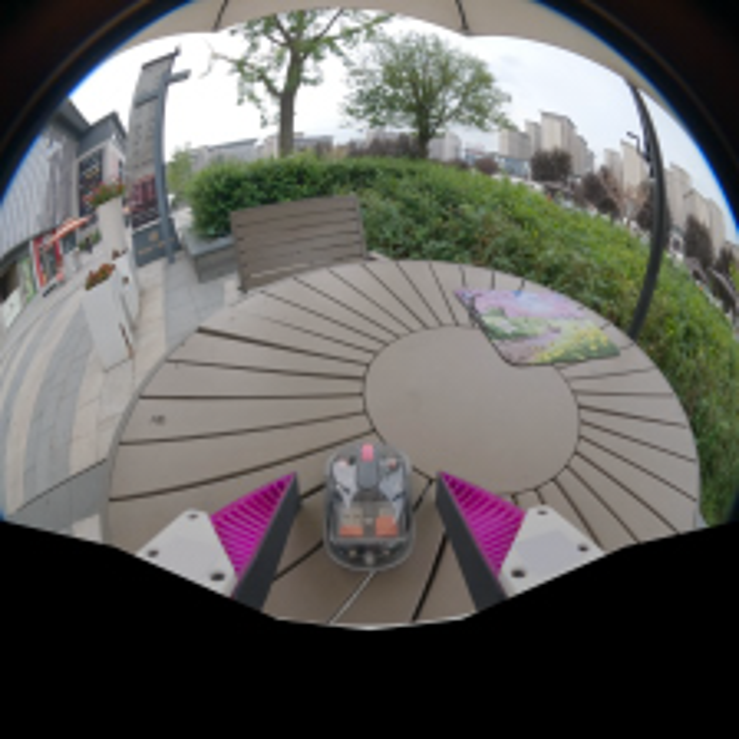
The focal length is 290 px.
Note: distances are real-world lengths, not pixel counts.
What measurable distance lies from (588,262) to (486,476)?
1.628m

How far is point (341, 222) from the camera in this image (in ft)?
3.228

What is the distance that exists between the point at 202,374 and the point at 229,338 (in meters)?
0.078

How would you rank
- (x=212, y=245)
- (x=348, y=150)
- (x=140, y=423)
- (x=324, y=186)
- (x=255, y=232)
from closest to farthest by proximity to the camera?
(x=140, y=423), (x=255, y=232), (x=212, y=245), (x=324, y=186), (x=348, y=150)

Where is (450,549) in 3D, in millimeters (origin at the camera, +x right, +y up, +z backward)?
(57, -129, -171)

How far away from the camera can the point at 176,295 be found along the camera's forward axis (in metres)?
2.462

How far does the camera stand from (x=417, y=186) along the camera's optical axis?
263.3 cm

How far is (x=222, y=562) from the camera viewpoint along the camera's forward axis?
6.8cm

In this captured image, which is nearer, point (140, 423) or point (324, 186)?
point (140, 423)

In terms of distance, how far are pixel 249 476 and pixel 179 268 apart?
4113 mm

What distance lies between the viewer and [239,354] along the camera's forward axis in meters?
0.345

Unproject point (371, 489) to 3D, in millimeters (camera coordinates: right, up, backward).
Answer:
(1, -80, -179)

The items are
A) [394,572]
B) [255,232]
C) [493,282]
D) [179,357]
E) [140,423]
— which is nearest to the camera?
[394,572]

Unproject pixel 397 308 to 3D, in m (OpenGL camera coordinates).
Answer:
(0.043, 0.092, -0.438)

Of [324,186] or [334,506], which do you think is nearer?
[334,506]

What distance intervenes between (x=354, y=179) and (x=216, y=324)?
367.9 cm

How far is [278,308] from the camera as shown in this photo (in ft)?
1.441

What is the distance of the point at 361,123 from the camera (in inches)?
168.97

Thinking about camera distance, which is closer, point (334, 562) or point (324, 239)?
point (334, 562)

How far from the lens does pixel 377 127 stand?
14.065 ft

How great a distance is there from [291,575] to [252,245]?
0.995 metres

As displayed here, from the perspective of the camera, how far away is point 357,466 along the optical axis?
0.195 metres

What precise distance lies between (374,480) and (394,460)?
28mm
